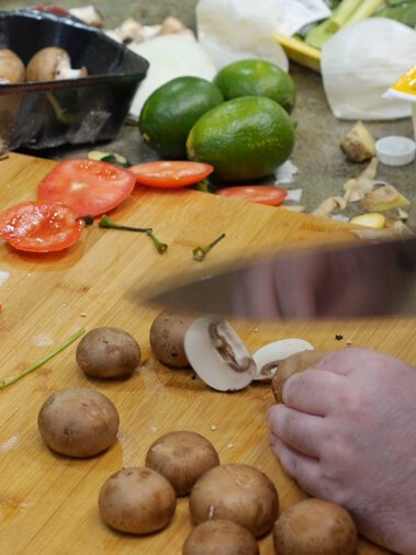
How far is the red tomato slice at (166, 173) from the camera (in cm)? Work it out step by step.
Endpoints: (129, 170), (213, 170)
Physical size ≈ 17.1 cm
Size in the image = 213 - 129 = 84 px
Focal length ≈ 1080 px
Distance from the camera = focal length · physical size / size in the image = 1080 · 17.1 / 84 = 219.9 cm
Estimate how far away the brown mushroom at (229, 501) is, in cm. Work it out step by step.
Endpoints: (188, 502), (279, 502)
Physical size ≈ 12.1 cm
Size in the image = 279 - 188 = 91 px
Distance from the camera = focal length · physical size / size in the image = 1080 · 12.1 / 91 = 143.6 cm
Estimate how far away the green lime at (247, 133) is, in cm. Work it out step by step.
Endpoints: (186, 140), (295, 140)
Physical size ≈ 22.7 cm
Size in the image = 295 - 186 = 109 px
Distance from the camera = focal length · physical size / size in the image = 1080 · 22.7 / 109 = 224.9 cm
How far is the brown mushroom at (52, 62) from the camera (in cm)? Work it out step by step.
Endpoints: (25, 76), (87, 70)
Physical size ≈ 13.7 cm
Size in the image = √((87 - 25)² + (76 - 70)²) = 62 px
Distance from the camera = focal length · physical size / size in the image = 1080 · 13.7 / 62 = 238.6 cm
